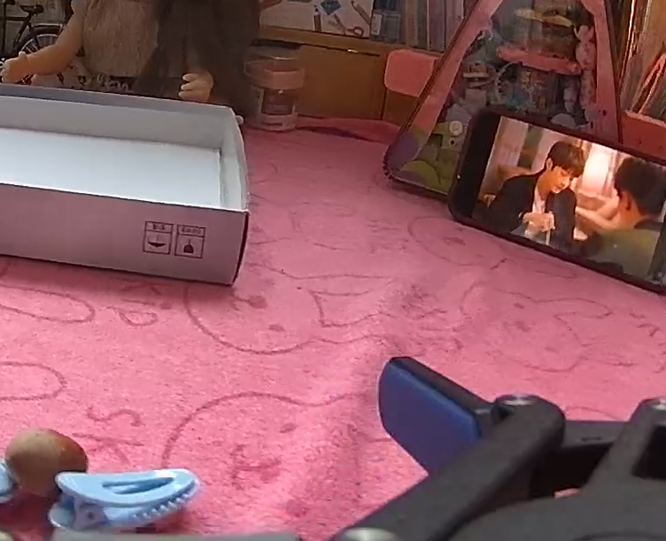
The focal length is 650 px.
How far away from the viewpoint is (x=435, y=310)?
12.39 inches

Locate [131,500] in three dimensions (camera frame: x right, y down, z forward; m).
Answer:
(-0.047, 0.058, 0.151)

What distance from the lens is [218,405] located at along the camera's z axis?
21.5 cm

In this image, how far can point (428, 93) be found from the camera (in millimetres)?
461

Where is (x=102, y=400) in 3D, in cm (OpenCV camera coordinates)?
(-7.3, 4.4, 20.3)

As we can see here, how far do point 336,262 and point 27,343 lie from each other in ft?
0.56

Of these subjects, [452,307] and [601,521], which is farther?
[452,307]

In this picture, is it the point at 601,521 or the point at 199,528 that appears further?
the point at 199,528

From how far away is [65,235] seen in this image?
27.1 centimetres

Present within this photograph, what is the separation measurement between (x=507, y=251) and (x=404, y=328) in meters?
0.15

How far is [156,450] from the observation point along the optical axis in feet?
0.62

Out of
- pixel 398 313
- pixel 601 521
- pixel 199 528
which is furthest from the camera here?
pixel 398 313

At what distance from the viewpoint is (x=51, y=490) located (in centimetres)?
15.0

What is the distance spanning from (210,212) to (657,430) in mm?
223

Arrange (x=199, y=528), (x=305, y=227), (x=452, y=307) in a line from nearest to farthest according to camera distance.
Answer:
1. (x=199, y=528)
2. (x=452, y=307)
3. (x=305, y=227)

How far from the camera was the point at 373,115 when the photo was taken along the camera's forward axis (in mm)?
645

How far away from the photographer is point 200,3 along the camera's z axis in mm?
496

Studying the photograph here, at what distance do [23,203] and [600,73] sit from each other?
0.37 meters

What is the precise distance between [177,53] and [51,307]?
1.094 feet

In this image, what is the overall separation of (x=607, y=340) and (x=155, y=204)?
0.761ft

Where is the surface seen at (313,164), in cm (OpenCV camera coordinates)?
(-1.5, -8.3, 51.6)

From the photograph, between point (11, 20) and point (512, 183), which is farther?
point (11, 20)

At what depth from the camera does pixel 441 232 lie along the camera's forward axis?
421 millimetres
